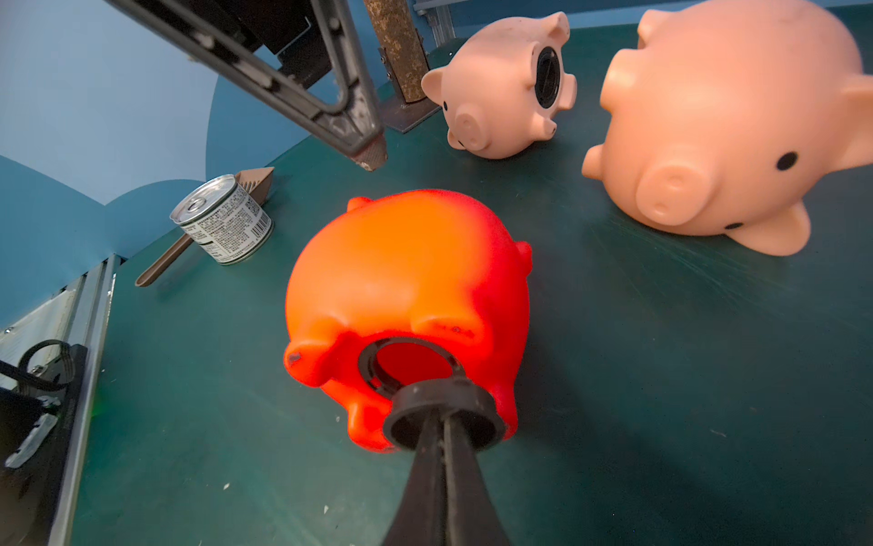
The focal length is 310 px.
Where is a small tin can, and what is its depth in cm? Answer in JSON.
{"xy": [219, 214], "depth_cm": 32.2}
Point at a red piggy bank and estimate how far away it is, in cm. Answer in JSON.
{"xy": [407, 308], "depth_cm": 9.2}
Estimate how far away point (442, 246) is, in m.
0.105
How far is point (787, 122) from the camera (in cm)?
12.9
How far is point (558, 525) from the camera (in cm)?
12.8
